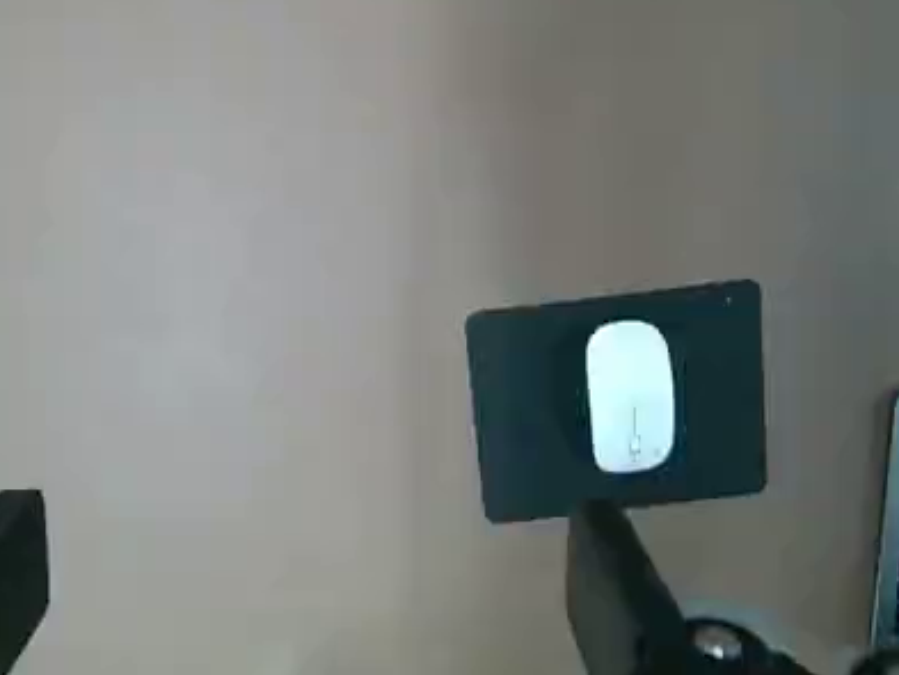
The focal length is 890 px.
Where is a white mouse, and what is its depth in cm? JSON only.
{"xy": [627, 360], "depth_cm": 60.7}
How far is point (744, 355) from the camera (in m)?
0.63
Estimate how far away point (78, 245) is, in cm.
61.3
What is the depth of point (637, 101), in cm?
59.5
